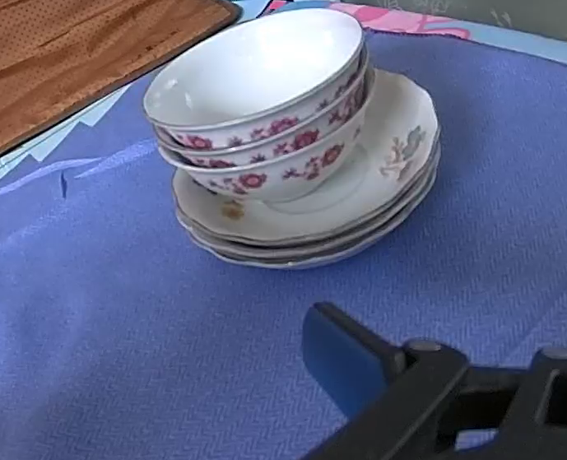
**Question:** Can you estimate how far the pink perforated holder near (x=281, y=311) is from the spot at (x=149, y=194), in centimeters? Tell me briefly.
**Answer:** I'd need a view that shows the pink perforated holder, and this one doesn't.

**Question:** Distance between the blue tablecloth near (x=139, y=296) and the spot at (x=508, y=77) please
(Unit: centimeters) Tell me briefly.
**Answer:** From the blue tablecloth near (x=139, y=296) to the spot at (x=508, y=77) it is 21.8 centimetres.

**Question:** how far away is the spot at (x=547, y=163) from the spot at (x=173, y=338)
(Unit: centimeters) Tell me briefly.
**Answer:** The Euclidean distance from the spot at (x=173, y=338) to the spot at (x=547, y=163) measures 17.3 centimetres.

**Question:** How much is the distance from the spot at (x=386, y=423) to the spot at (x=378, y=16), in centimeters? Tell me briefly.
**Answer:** A string stretched from the spot at (x=386, y=423) to the spot at (x=378, y=16) would measure 40.7 centimetres.

